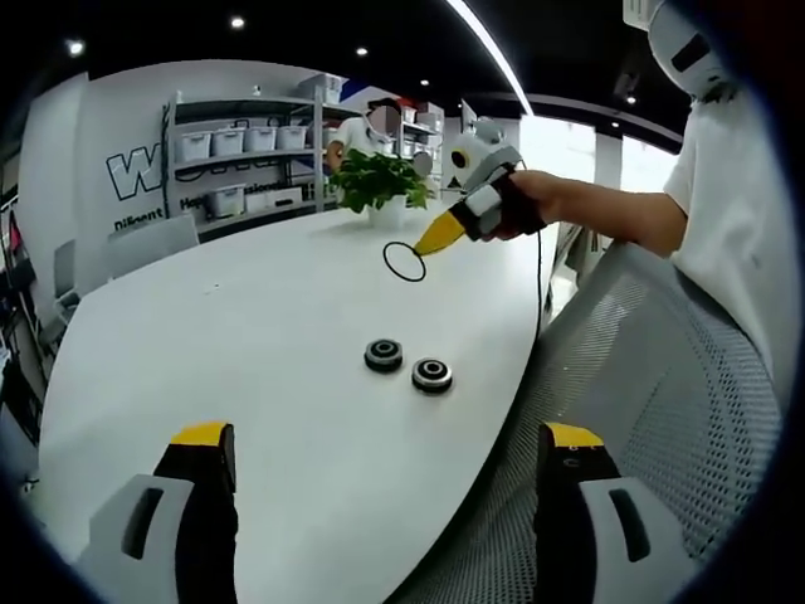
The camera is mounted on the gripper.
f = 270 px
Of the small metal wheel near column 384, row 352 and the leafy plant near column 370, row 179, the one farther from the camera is the leafy plant.
